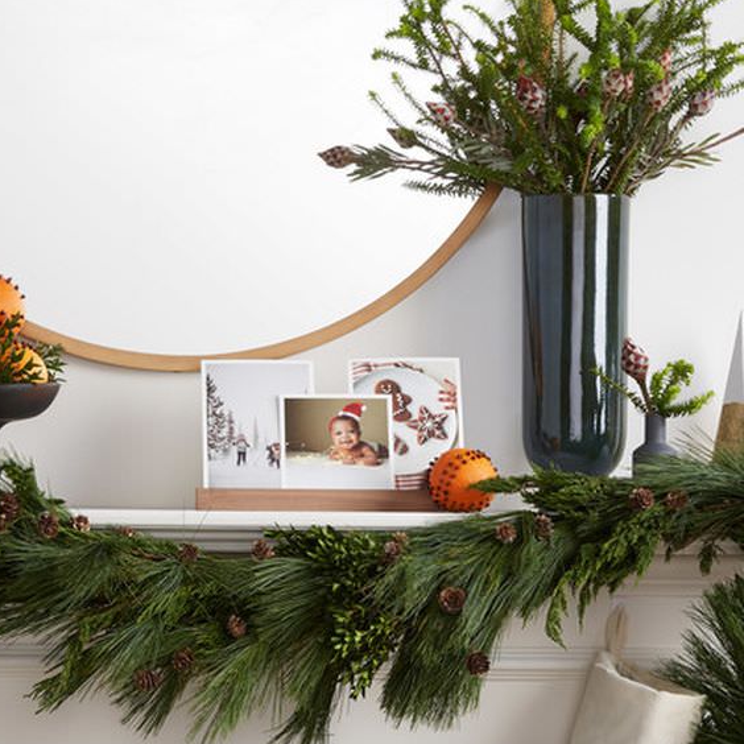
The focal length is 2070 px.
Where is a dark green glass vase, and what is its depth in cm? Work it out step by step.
Location: (574, 330)
Edge pixels: (571, 470), (574, 198)
Apparent size = sqrt((574 - 571)^2 + (470 - 198)^2) = 272 px
Physical size ≈ 31.3 cm
Depth = focal length * physical size / apparent size = 2070 * 31.3 / 272 = 238.2 cm
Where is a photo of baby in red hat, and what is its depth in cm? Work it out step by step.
Location: (337, 442)
Edge pixels: (282, 438), (388, 445)
Apparent size = sqrt((388 - 282)^2 + (445 - 438)^2) = 106 px
Physical size ≈ 12.2 cm
Depth = focal length * physical size / apparent size = 2070 * 12.2 / 106 = 238.2 cm
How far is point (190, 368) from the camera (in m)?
2.51
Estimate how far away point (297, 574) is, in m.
2.20
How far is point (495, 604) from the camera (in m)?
2.23
